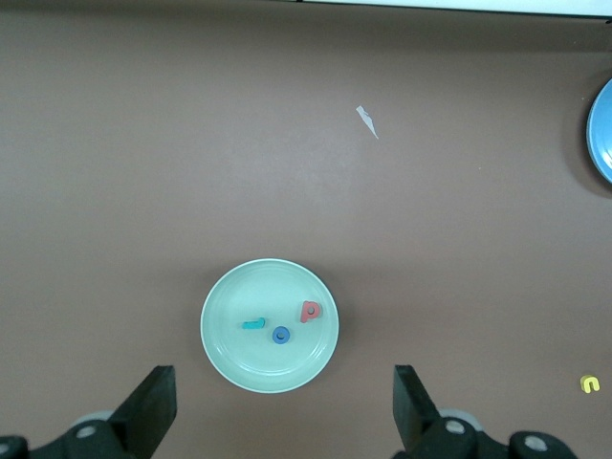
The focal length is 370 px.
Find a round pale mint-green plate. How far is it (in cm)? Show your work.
Position in the image: (271, 289)
Edge pixels: (201, 326), (338, 326)
Size in the image = 338 - 201 = 137 px
True size ≈ 19.7 cm
Distance = focal length × true size / size in the image = 370 × 19.7 / 137 = 53.2 cm
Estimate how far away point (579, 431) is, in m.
0.585
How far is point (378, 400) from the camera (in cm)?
57.1
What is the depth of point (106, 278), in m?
0.545
